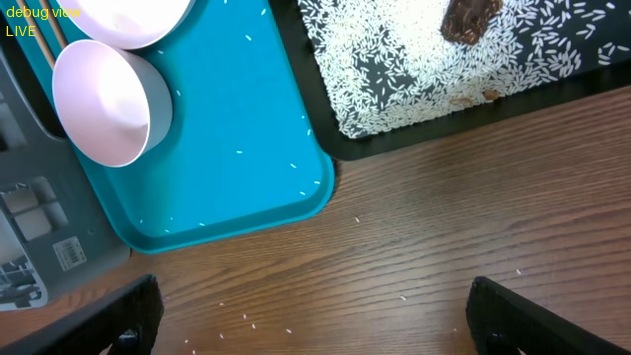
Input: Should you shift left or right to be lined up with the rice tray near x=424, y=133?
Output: right
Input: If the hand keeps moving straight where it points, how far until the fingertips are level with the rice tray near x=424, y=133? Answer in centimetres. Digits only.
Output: 17.5
